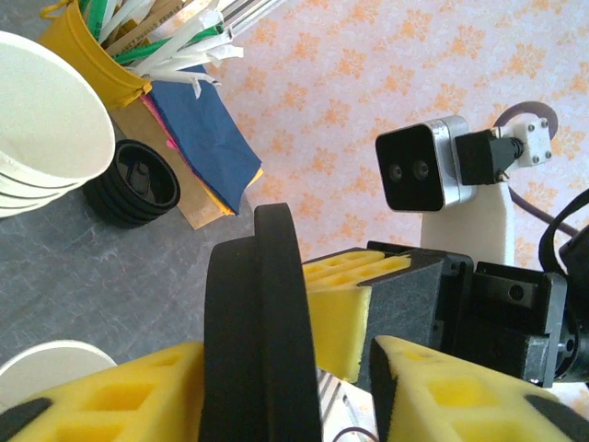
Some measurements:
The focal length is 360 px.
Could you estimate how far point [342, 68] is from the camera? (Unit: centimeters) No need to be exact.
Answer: 68 centimeters
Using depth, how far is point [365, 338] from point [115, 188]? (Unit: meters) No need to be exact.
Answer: 0.32 meters
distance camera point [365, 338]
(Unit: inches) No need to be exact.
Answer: 5 inches
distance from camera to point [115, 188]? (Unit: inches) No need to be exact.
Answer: 14 inches
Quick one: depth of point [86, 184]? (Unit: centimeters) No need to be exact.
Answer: 38 centimeters
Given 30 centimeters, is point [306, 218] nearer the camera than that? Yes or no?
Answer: no
